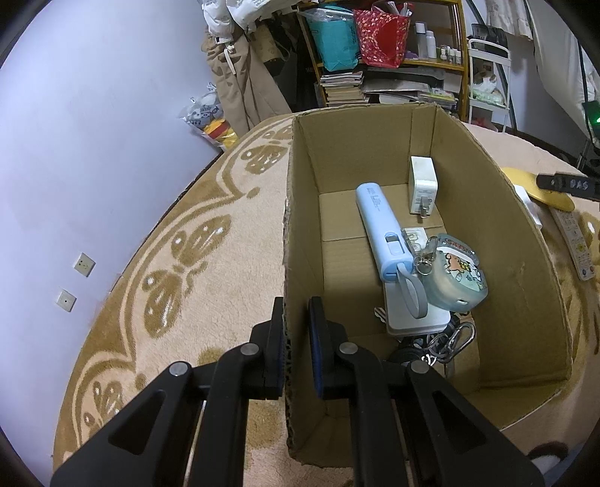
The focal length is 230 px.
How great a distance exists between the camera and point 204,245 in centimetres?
29.7

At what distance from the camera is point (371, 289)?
0.631 feet

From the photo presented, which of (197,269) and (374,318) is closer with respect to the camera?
(374,318)

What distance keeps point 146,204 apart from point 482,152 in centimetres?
118.7

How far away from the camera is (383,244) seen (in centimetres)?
17.5

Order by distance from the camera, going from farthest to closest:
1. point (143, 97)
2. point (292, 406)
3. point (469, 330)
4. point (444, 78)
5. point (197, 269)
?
point (143, 97) → point (444, 78) → point (197, 269) → point (469, 330) → point (292, 406)

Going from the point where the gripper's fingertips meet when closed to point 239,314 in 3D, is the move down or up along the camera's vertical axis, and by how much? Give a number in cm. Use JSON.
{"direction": "down", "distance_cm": 3.5}

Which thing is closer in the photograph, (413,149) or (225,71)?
(413,149)

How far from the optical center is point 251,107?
0.943 m

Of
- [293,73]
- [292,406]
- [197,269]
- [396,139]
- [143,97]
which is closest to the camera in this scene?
[292,406]

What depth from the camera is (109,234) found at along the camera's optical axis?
79.8 centimetres

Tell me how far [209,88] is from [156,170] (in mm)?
533

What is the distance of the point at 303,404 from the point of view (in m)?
0.088

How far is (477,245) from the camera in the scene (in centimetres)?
14.6

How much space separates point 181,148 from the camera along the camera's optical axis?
39.16 inches

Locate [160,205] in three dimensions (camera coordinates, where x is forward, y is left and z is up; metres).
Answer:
(0.996, 0.677, 0.194)

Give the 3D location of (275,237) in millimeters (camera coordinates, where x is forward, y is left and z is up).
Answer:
(266, 24, 8)

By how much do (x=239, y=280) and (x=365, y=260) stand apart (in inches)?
5.26

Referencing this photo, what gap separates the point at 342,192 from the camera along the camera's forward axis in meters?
0.262

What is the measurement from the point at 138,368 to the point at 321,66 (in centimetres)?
116.3

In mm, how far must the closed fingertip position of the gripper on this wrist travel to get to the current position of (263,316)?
93

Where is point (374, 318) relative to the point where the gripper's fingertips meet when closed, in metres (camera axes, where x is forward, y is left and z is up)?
(0.048, -0.065, -0.027)

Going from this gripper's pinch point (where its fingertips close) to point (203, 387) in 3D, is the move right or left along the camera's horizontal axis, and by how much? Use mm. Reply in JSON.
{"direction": "left", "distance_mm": 31}

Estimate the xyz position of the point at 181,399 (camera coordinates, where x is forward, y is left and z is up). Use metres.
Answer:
(0.051, 0.035, -0.046)

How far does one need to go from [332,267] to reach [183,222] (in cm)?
26.5

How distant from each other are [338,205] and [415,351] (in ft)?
0.555

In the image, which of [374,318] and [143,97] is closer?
[374,318]
